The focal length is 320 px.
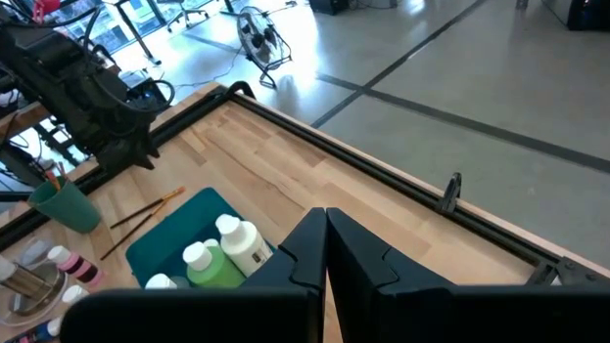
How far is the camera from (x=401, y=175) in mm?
561

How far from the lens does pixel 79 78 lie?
1.611 ft

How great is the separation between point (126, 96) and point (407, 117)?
1.728m

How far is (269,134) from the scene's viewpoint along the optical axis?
30.70 inches

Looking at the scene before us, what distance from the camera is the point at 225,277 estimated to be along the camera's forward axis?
1.261ft

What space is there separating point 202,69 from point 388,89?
2.138m

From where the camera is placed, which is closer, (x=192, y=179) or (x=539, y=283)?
(x=539, y=283)

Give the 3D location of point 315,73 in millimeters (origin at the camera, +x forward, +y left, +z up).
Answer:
(2696, -91, 829)

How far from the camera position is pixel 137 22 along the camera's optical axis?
4350 mm

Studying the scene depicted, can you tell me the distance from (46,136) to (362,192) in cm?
257.9

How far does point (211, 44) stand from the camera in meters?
3.944

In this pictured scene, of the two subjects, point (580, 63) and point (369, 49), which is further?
point (369, 49)

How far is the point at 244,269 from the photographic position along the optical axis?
401 millimetres

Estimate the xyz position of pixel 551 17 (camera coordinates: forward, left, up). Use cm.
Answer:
(231.2, -179.7, 112.6)

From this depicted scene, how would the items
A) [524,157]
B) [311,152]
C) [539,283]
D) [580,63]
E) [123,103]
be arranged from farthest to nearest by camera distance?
[580,63], [524,157], [311,152], [123,103], [539,283]

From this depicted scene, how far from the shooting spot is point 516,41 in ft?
7.294

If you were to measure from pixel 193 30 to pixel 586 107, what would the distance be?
4572 mm

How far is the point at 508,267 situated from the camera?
417 mm

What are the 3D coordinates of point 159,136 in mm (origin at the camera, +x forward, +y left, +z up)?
(904, 417, 101)

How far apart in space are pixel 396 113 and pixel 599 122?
3.276 feet

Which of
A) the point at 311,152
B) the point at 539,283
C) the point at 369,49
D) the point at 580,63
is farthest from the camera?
the point at 369,49

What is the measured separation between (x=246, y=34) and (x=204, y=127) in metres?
2.001

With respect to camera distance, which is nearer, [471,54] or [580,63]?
[580,63]
